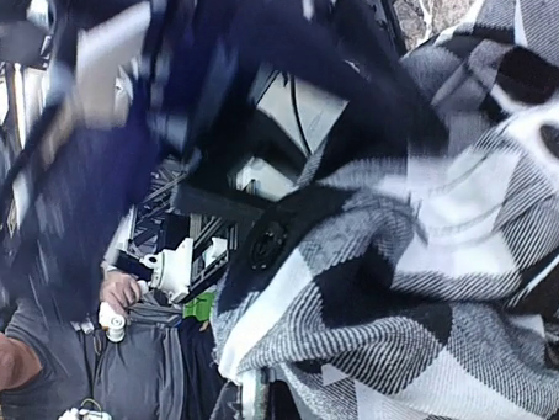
How far does the point at [219, 42] lie from the point of view of this shot?

11.6 centimetres

Measure how far the point at [169, 309] and the point at [154, 336] are from each other.

8.8 centimetres

Measure how far the point at [49, 410] and the point at [219, 42] are from each other.

105.6 centimetres

Distance of the point at [169, 309] from the lens?

108.5 centimetres

Distance of the point at [28, 416] relative to the point at [229, 163]?

103.0 centimetres

